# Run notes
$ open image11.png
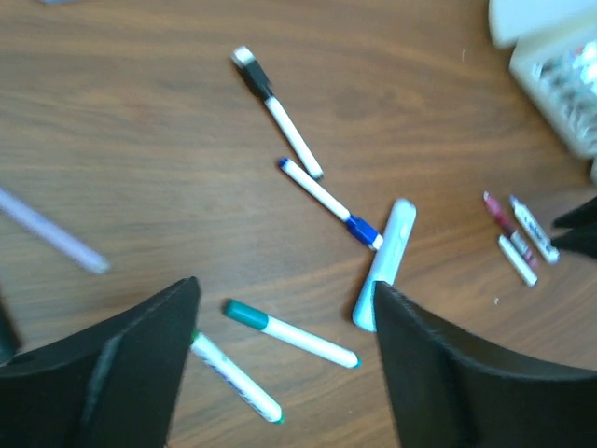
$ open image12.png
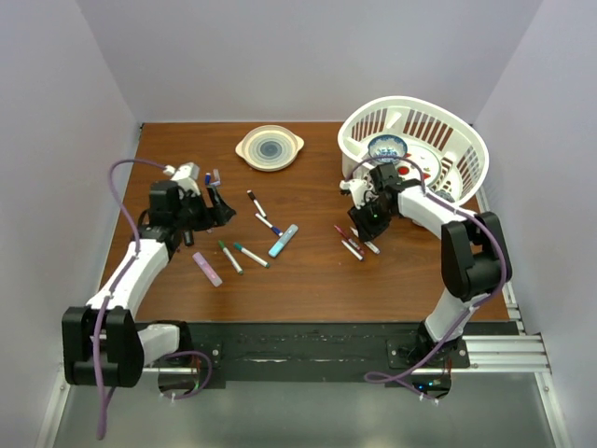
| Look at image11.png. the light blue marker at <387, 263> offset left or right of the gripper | Right: 7.9 centimetres |
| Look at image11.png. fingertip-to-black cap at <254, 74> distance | 18.0 centimetres |
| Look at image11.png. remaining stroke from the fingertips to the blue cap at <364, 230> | 11.9 centimetres |
